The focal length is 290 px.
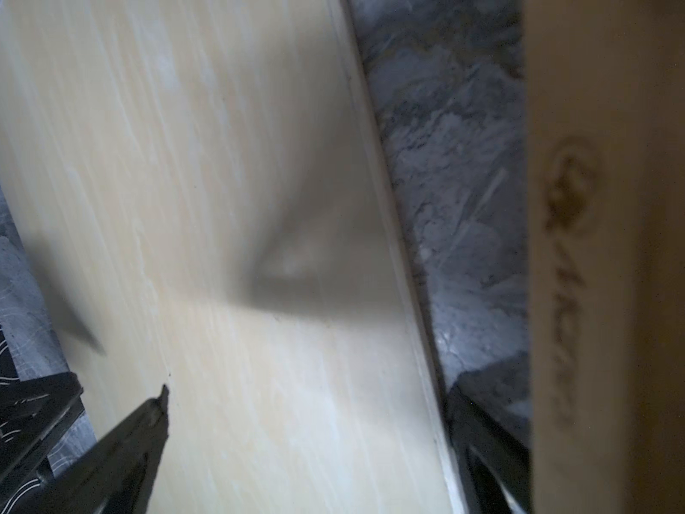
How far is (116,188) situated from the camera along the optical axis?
13.3cm

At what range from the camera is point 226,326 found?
12.4cm

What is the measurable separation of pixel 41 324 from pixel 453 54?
1.124 ft

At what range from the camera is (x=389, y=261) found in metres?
0.092

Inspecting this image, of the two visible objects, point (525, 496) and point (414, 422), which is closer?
point (525, 496)

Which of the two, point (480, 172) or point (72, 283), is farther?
point (72, 283)

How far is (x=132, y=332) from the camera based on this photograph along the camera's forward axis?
158mm

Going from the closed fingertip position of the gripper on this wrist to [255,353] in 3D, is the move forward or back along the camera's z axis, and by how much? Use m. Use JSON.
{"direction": "forward", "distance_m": 0.026}

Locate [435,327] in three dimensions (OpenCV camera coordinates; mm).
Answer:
(28, 20, 92)

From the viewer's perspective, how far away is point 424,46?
0.076 m

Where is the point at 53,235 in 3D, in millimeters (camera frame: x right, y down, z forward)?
(-195, -13, 172)

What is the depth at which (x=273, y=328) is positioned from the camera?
11.4 cm

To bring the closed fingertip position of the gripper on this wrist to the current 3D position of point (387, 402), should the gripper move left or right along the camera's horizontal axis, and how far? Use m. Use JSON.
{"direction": "right", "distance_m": 0.025}

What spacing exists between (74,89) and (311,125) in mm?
137

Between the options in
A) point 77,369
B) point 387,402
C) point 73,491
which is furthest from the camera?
point 77,369

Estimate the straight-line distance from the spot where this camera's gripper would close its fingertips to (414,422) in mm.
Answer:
34

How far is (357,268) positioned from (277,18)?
76 mm

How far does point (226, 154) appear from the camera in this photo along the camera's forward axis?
0.334 ft

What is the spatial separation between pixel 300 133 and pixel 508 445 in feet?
0.314

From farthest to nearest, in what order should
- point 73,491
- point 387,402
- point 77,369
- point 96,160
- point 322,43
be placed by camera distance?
point 77,369 → point 96,160 → point 387,402 → point 322,43 → point 73,491

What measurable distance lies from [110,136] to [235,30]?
86mm

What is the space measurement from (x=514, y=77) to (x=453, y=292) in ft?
0.170

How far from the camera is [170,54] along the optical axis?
10.0 cm

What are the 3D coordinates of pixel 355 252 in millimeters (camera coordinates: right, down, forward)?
(4, -1, 95)

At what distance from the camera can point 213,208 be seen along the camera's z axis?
0.110 m

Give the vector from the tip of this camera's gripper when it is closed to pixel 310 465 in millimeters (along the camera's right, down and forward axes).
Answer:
(-4, 34, 29)
